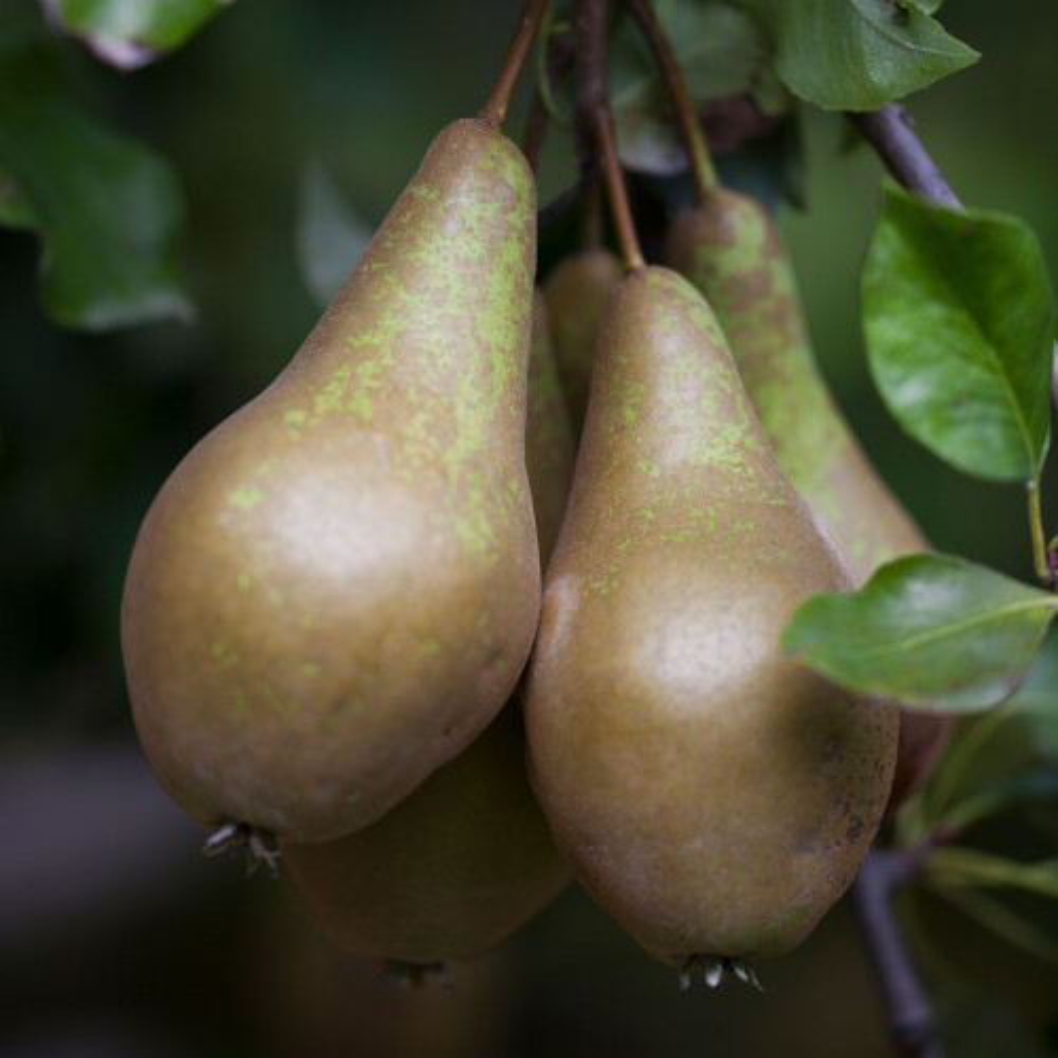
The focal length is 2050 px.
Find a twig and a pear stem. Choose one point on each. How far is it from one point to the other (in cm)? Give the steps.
Twig: pixel (904, 153), depth: about 33.8 cm
Pear stem: pixel (618, 193), depth: about 34.8 cm
Gap in the image plane: about 4.7 cm
Depth gap = 34.8 - 33.8 = 1.0 cm
Straight-line distance = sqrt(gap in the image plane^2 + depth gap^2) = sqrt(4.7^2 + 1.0^2) = 4.8 cm
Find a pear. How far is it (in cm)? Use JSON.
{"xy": [352, 532], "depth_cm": 28.4}
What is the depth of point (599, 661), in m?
0.294
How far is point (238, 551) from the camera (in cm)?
28.5
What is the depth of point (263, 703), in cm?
28.3
